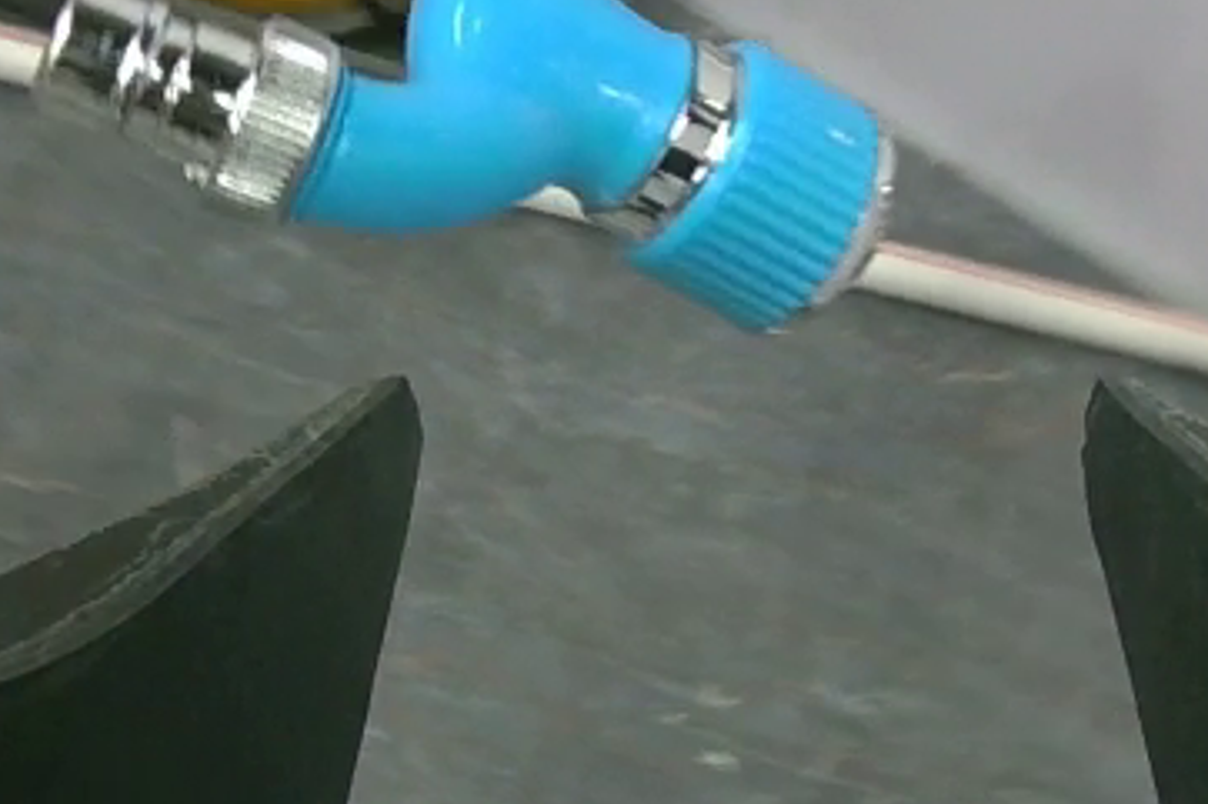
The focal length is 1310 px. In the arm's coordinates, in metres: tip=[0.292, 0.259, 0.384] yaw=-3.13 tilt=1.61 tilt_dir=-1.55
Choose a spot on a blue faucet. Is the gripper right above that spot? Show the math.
Blue faucet: pixel (745, 175)
Spot straight below the gripper: below the image
Error right in the image ≈ -0.001 m
Error up in the image ≈ 0.036 m
Image right, in the arm's axes = (cos(yaw), sin(yaw)) = (cos(-3.13), sin(-3.13)) = (-1.000, -0.012)
Image up, in the arm's axes = (-sin(yaw), cos(yaw)) = (0.012, -1.000)
Move = error right × image right + error up × image up = -0.001 × (-1.000, -0.012) + 0.036 × (0.012, -1.000) = (0.001, -0.036) m
Target = tip + move = (0.292, 0.259) + (0.001, -0.036) = (0.293, 0.223) m
Distance to move = √(0.001² + (-0.036)²) = 0.036 m
Lined up (within 0.02 m)? 0.036 ≥ 0.02, so no
